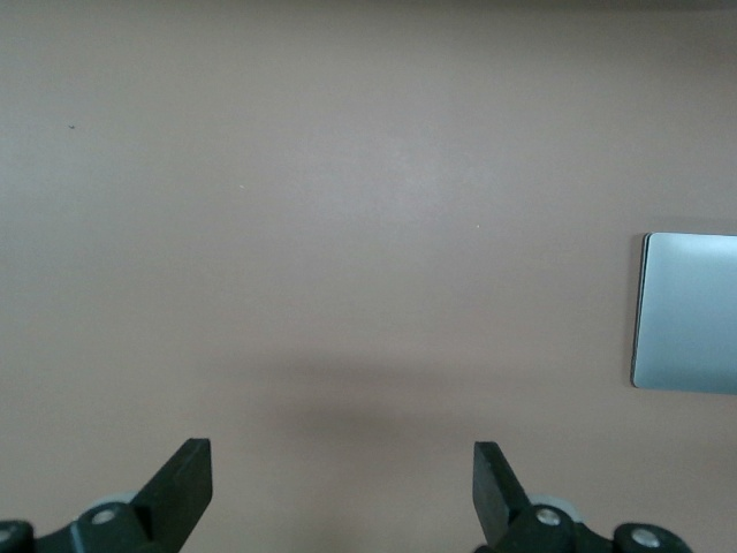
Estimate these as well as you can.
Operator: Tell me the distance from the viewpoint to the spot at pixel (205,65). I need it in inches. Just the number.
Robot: 24.1
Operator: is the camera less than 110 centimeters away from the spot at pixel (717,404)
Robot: yes
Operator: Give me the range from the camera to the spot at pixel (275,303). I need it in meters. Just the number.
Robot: 0.625
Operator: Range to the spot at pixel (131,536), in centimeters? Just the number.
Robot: 9.6
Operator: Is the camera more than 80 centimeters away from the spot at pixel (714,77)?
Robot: no
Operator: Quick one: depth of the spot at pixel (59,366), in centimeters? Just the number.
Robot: 64.9
